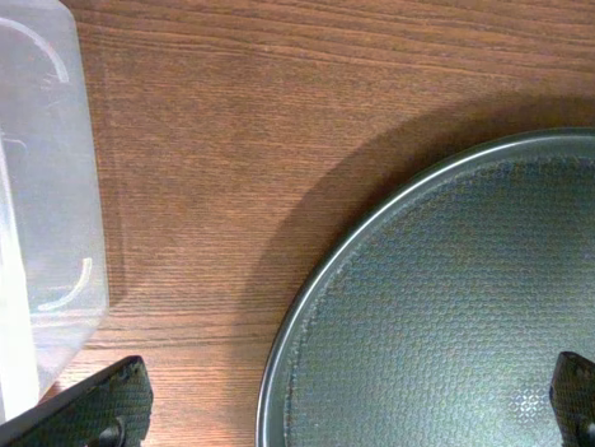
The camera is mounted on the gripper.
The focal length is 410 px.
> From the fingertips, how would one move along the gripper's axes to arrive at the tub seen at (x=23, y=191)? Use a full sentence.
To touch the tub seen at (x=23, y=191), the robot must shift its gripper 0.155 meters left, 0.004 meters up and 0.110 meters forward.
> How far must I push the gripper forward so the fingertips line up with the tray seen at (x=520, y=293)? Use a full sentence.
In the gripper's forward direction, the gap from the tips to the tray seen at (x=520, y=293) measures 0.151 meters.
> Which side of the fingers is the tray seen at (x=520, y=293) on, and how far over? Use a full sentence.
Laterally, the tray seen at (x=520, y=293) lies away from the gripper tips by 0.108 meters right.
